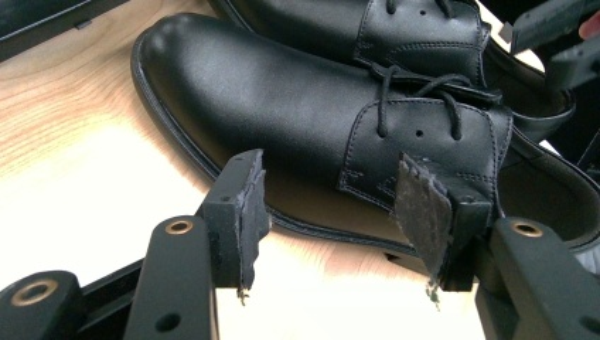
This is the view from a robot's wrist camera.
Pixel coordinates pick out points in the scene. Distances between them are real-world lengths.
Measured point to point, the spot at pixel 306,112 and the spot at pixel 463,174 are 7.9cm apart.
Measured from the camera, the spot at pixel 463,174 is 13.6cm away.
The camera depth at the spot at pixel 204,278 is 5.6cm.
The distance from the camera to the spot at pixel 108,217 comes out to 15.9cm.
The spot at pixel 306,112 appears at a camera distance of 15.6cm.
